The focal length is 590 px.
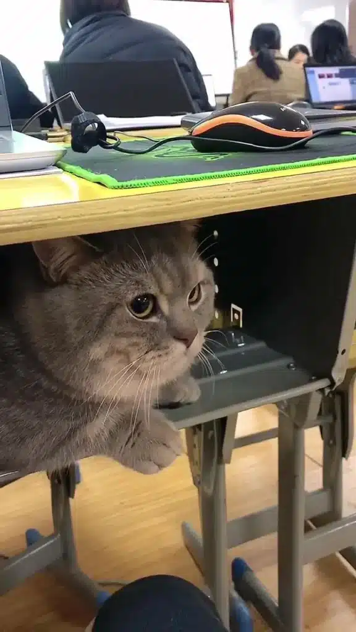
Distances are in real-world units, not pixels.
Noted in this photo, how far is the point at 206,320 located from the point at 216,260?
22 cm

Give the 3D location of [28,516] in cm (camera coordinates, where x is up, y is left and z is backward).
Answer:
(-52, 39, -153)

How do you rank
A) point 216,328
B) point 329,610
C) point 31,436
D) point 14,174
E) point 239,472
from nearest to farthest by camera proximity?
point 14,174 → point 31,436 → point 216,328 → point 329,610 → point 239,472

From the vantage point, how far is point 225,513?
997 mm

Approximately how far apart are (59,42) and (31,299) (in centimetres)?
165

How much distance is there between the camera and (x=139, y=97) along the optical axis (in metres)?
1.61

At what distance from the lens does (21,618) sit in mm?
1248

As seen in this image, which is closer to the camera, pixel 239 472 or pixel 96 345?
pixel 96 345

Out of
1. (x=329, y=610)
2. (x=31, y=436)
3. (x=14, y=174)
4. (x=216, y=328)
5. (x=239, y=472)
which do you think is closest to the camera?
(x=14, y=174)

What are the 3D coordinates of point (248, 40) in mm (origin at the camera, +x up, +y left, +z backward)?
(1138, -289, -2418)

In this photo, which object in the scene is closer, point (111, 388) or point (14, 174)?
point (14, 174)

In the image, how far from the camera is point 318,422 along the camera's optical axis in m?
1.18

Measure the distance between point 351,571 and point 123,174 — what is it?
114 cm

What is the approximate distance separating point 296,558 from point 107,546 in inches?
22.0

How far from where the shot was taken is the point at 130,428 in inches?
30.5

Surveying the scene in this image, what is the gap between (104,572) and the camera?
1.35 meters

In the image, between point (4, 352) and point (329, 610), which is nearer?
point (4, 352)

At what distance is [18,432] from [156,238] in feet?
0.99

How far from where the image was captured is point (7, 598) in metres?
1.29

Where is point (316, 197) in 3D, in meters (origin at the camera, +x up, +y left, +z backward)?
(0.11, -0.13, -0.55)

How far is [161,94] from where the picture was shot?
1.61 meters

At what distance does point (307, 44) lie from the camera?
2.58 metres

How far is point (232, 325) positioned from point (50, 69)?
37.8 inches
